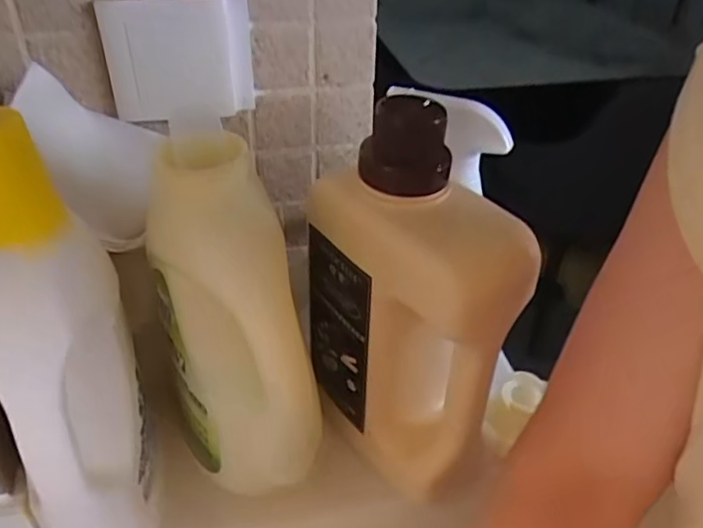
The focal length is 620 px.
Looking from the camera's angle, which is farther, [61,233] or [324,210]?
[324,210]

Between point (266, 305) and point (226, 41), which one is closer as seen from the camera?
point (266, 305)

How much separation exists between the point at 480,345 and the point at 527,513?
0.093 meters

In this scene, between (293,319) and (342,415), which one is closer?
(293,319)

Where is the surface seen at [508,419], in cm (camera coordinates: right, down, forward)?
(12.1, 12.0, 47.8)

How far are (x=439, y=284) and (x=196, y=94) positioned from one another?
24.1 centimetres

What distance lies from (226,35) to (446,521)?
1.284 feet

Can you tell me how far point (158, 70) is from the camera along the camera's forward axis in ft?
1.444

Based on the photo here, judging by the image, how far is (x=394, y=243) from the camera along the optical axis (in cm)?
36.5

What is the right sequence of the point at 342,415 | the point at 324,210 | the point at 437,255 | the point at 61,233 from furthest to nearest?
the point at 342,415, the point at 324,210, the point at 437,255, the point at 61,233

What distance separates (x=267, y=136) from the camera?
50.3cm

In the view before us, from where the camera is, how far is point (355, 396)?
45.2 centimetres

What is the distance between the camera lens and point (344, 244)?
388 mm

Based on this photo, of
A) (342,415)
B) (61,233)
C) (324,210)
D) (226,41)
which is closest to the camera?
(61,233)

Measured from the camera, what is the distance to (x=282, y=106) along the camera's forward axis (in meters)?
0.488

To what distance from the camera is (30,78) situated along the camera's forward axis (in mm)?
416

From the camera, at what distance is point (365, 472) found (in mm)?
474

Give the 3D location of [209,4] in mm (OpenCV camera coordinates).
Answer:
(-95, -175, 416)

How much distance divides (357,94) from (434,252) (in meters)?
0.193

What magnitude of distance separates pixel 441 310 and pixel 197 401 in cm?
17.9

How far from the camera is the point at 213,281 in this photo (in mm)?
356

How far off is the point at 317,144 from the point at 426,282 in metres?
0.207

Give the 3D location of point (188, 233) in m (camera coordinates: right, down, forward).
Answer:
(-0.093, -0.017, 0.354)
